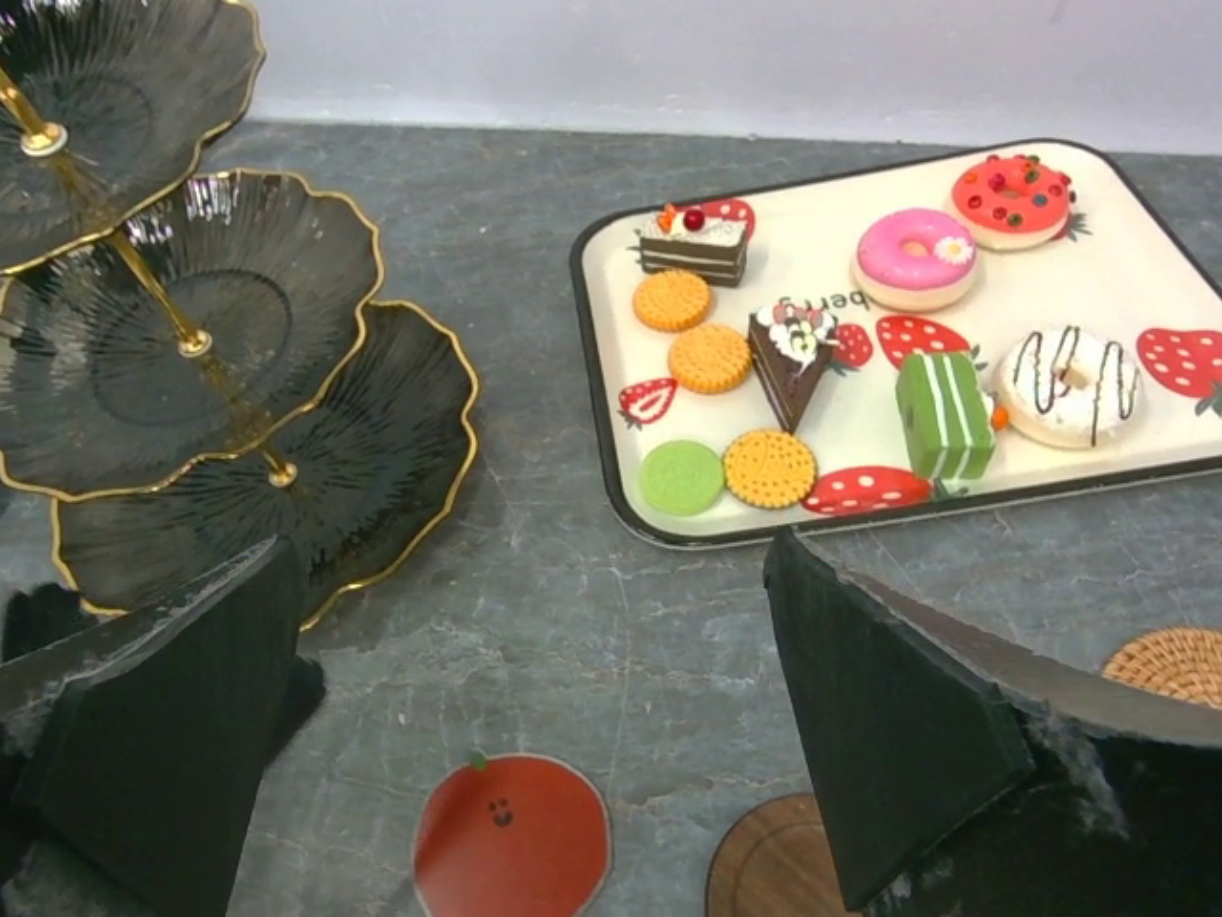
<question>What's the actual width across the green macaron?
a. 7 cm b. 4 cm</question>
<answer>b</answer>
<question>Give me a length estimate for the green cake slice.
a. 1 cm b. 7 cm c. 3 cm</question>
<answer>b</answer>
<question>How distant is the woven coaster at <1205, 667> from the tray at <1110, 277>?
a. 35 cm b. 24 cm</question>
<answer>b</answer>
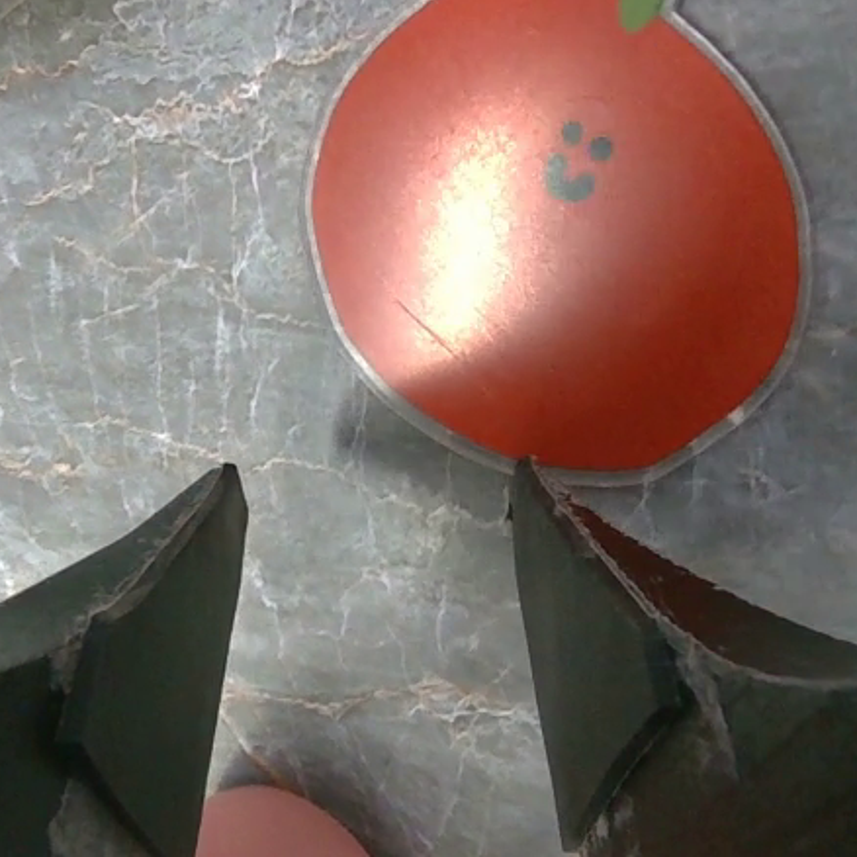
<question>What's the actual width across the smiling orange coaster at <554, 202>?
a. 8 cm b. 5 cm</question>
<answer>a</answer>
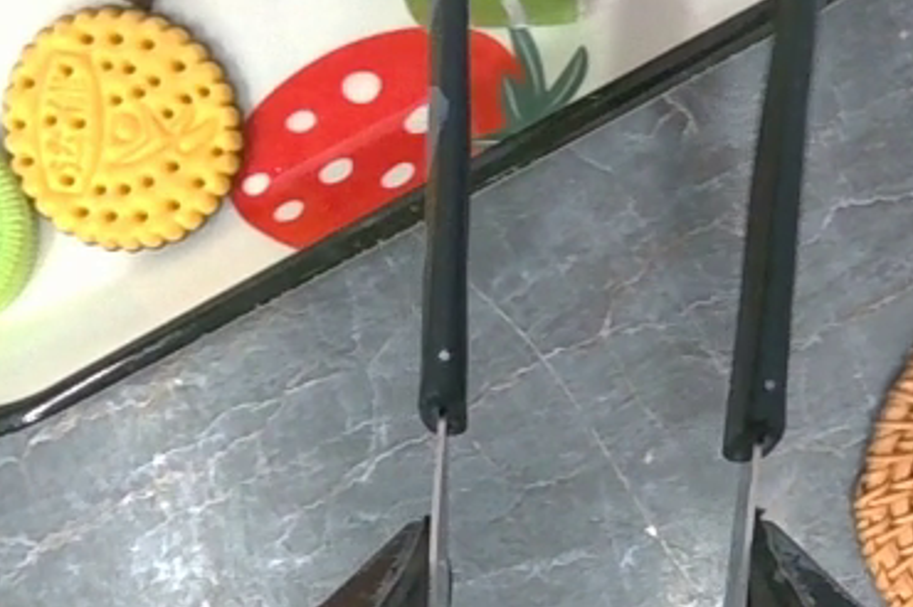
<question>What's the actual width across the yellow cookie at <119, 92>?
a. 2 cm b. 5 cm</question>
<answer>b</answer>
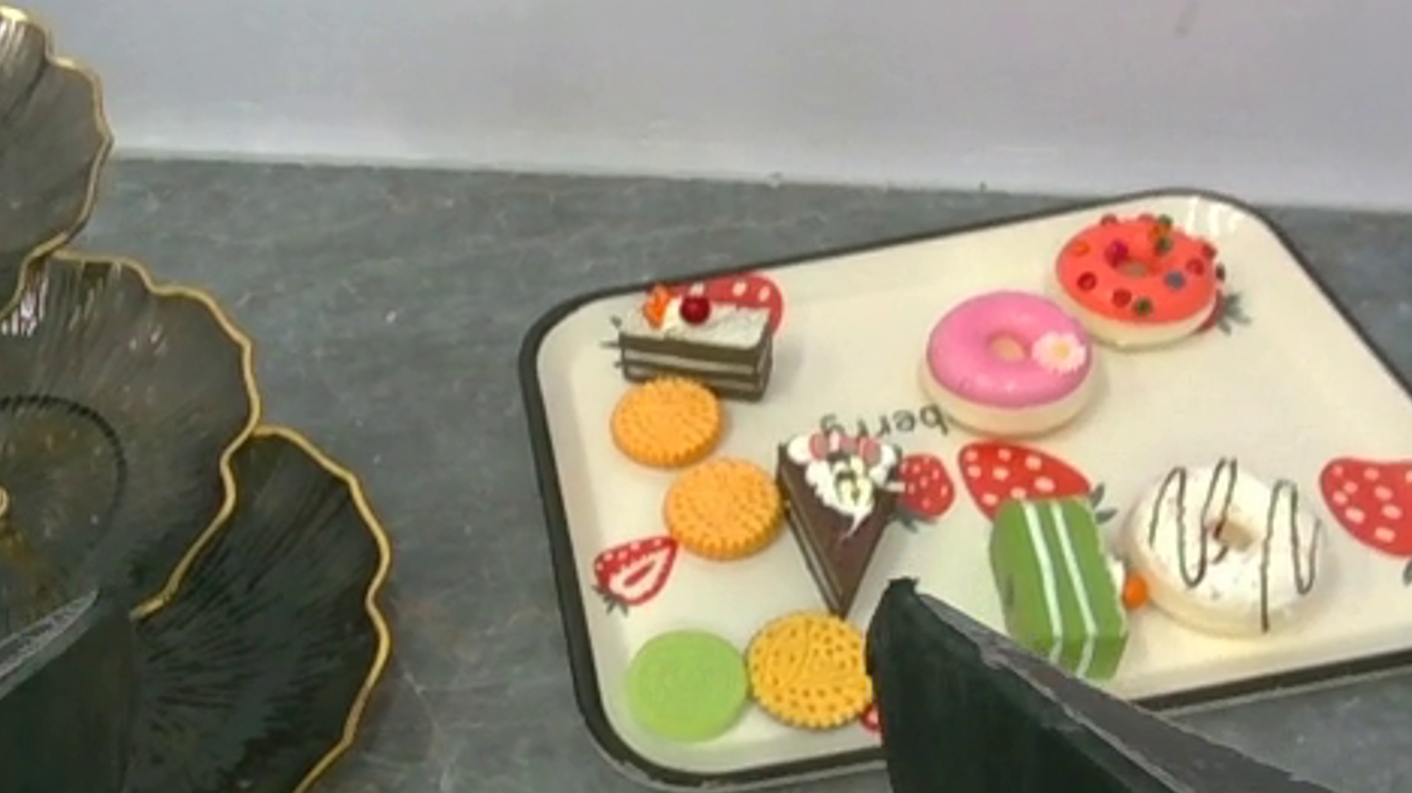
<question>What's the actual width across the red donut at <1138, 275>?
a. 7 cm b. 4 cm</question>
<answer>a</answer>
